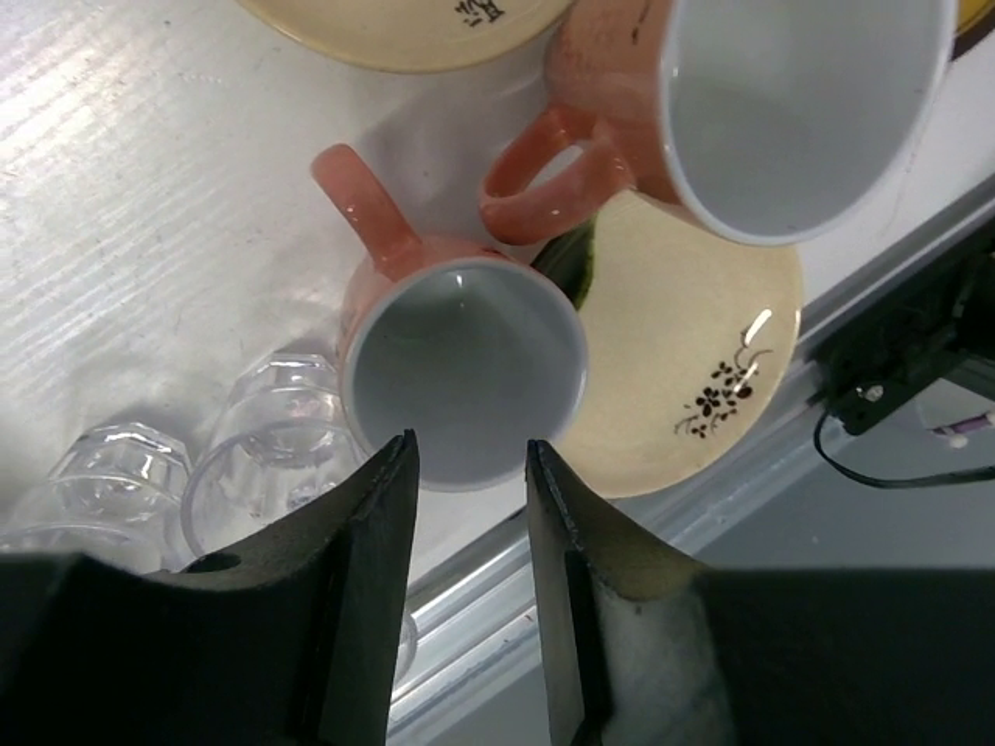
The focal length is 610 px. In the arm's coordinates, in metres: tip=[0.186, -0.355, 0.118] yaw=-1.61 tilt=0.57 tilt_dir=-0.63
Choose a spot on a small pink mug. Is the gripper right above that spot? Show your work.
Small pink mug: at (464, 348)
Going straight down, the gripper lands at: (431, 383)
Offset right in the image ≈ 0.013 m
Offset up in the image ≈ 0.007 m
Image right, in the arm's axes = (cos(yaw), sin(yaw)) = (cos(-1.61), sin(-1.61)) = (-0.039, -0.999)
Image up, in the arm's axes = (-sin(yaw), cos(yaw)) = (0.999, -0.039)
Move = offset right × image right + offset up × image up = 0.013 × (-0.039, -0.999) + 0.007 × (0.999, -0.039) = (0.006, -0.013) m
Goal = tip + move = (0.186, -0.355) + (0.006, -0.013) = (0.192, -0.368) m
Length of the move = √(0.006² + (-0.013)²) = 0.014 m
Lined up (within 0.02 m)? 0.014 < 0.02, so yes
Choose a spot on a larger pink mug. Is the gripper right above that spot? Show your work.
Larger pink mug: at (762, 115)
Going straight down, the gripper lands at: (431, 383)
Offset right in the image ≈ 0.104 m
Offset up in the image ≈ 0.075 m
Image right, in the arm's axes = (cos(yaw), sin(yaw)) = (cos(-1.61), sin(-1.61)) = (-0.039, -0.999)
Image up, in the arm's axes = (-sin(yaw), cos(yaw)) = (0.999, -0.039)
Move = offset right × image right + offset up × image up = 0.104 × (-0.039, -0.999) + 0.075 × (0.999, -0.039) = (0.071, -0.107) m
Goal = tip + move = (0.186, -0.355) + (0.071, -0.107) = (0.257, -0.462) m
Length of the move = √(0.071² + (-0.107)²) = 0.128 m
Lined up (within 0.02 m)? 0.128 ≥ 0.02, so no
